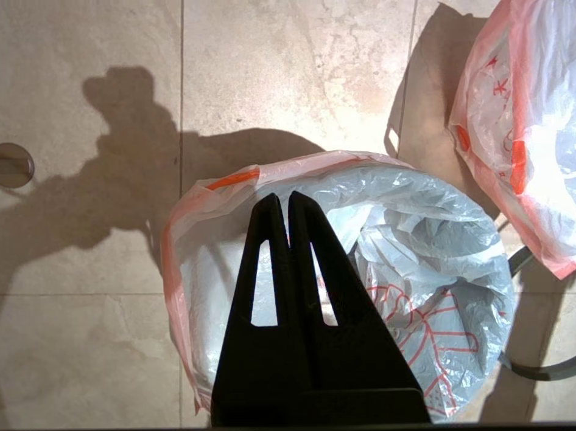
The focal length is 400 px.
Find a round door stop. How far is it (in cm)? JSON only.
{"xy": [9, 160], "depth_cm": 52.9}
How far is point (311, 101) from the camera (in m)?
0.544
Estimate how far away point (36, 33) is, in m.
0.502
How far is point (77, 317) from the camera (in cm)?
58.5
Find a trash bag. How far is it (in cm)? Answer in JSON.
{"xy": [423, 287], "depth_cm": 37.4}
